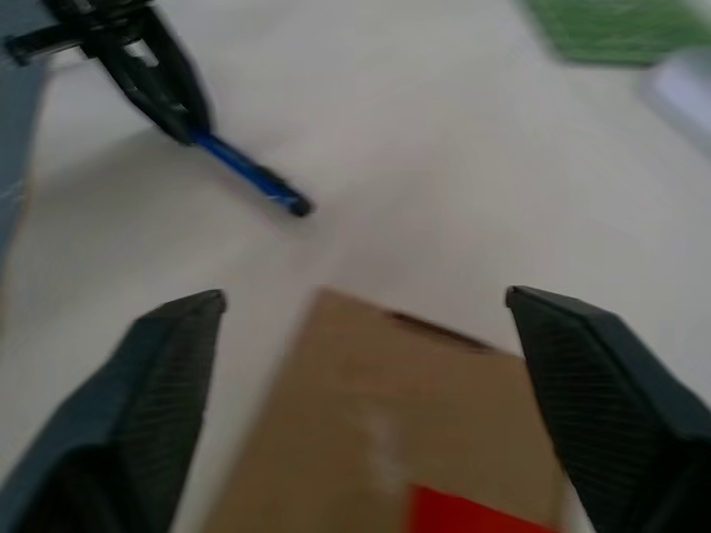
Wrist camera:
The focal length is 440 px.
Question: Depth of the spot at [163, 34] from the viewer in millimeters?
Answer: Approximately 223 mm.

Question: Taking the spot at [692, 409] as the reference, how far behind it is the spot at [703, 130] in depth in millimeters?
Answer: Roughly 245 mm farther from the camera.

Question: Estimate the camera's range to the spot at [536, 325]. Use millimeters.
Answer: It's about 88 mm away.

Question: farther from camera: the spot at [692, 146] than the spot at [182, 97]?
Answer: Yes

